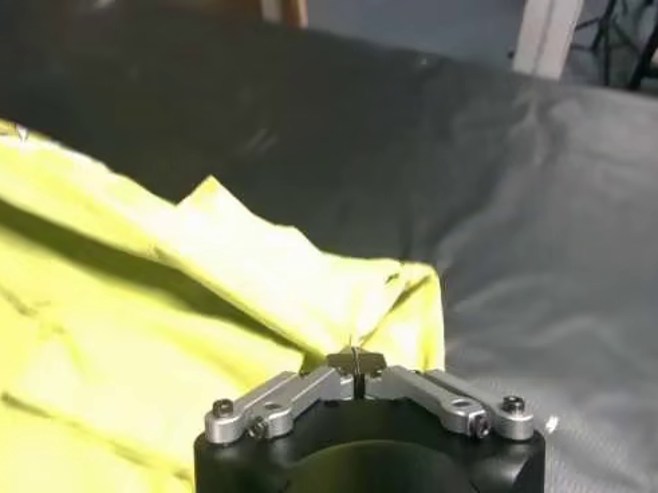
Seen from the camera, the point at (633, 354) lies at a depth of 26.3 cm.
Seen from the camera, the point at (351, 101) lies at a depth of 47.1 cm.
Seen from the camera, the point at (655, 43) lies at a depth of 171.6 cm.
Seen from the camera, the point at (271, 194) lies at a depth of 37.9 cm.
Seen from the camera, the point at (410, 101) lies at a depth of 46.4 cm.
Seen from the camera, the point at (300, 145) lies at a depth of 42.4 cm.
